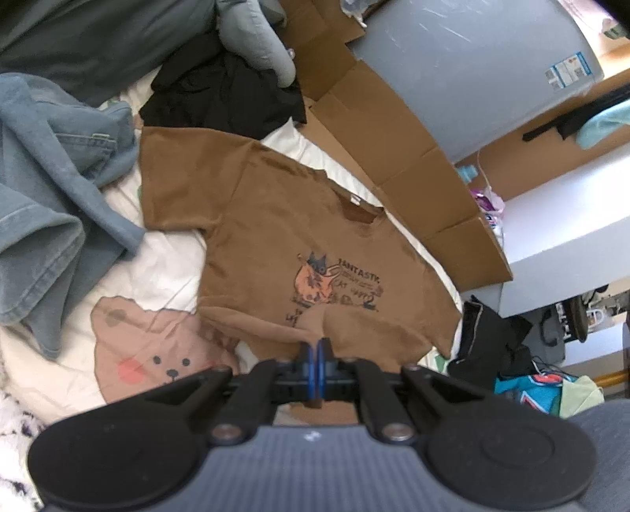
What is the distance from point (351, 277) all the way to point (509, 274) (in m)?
0.507

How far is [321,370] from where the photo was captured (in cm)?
10.9

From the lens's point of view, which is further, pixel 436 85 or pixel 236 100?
pixel 436 85

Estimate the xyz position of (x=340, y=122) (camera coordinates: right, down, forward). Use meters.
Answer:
(0.070, -0.402, 0.729)

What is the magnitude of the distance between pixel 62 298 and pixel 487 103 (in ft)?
2.846

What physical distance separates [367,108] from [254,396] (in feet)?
2.498

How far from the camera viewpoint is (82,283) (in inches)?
10.62

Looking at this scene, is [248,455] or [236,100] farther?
[236,100]

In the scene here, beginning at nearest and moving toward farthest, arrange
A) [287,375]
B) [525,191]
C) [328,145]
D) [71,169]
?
[287,375] < [71,169] < [328,145] < [525,191]

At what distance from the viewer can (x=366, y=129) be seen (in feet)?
2.325

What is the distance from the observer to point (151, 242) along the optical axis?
1.160ft

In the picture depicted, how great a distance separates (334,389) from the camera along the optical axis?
0.331 feet

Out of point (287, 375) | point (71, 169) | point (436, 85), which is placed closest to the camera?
point (287, 375)

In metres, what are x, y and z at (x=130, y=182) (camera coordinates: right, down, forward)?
(-0.266, -0.127, 0.353)

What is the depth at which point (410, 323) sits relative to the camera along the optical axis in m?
0.639

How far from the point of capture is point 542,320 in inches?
36.35

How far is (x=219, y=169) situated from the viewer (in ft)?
1.429

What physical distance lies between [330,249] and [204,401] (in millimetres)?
494

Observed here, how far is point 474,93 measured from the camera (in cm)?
53.5

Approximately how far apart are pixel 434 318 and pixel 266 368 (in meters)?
0.690

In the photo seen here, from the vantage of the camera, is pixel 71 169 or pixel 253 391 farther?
pixel 71 169

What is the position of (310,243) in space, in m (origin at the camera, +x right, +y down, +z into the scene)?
(-0.008, -0.048, 0.530)
